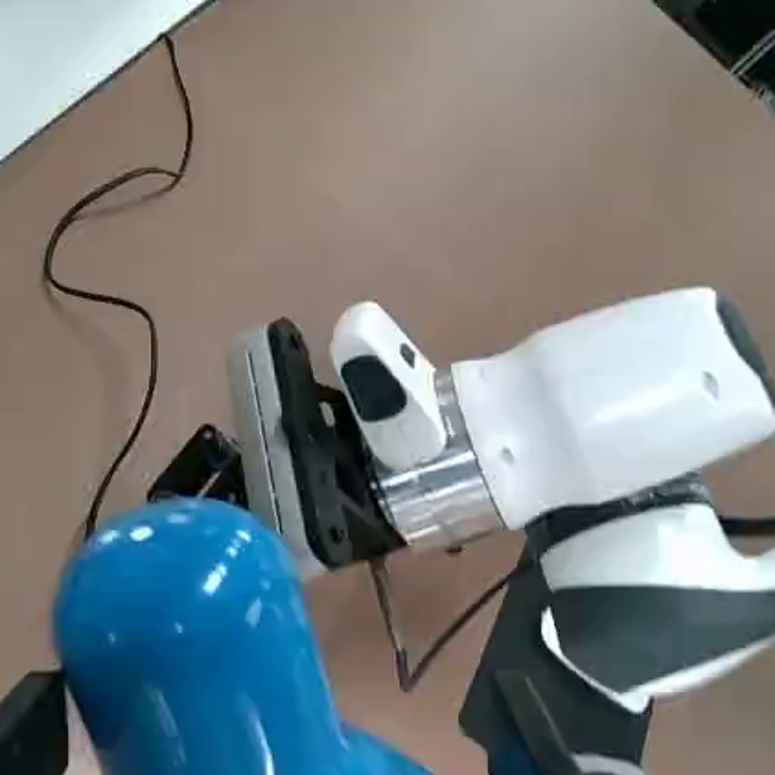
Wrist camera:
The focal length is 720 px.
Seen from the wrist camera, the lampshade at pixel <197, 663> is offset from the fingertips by 13 mm left.
